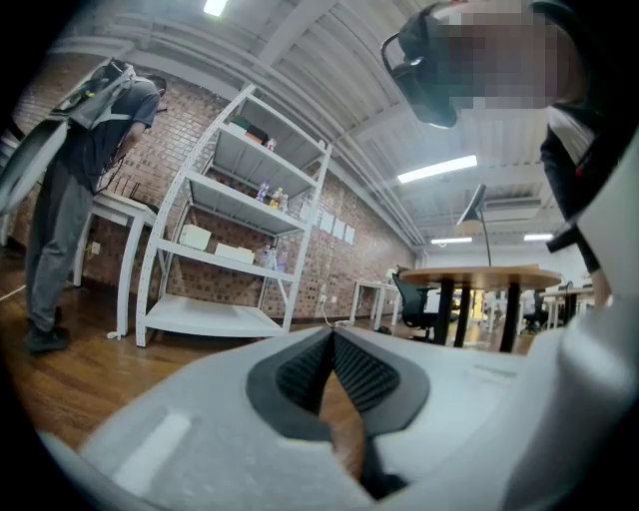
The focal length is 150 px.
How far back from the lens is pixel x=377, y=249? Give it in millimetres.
2896 millimetres.
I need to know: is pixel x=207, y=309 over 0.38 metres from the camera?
Yes.
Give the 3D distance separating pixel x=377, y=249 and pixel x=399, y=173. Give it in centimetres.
151 centimetres.
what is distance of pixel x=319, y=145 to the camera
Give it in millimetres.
1202 millimetres.
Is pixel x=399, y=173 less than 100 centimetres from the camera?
No.
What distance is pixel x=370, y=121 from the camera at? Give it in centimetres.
152 centimetres.
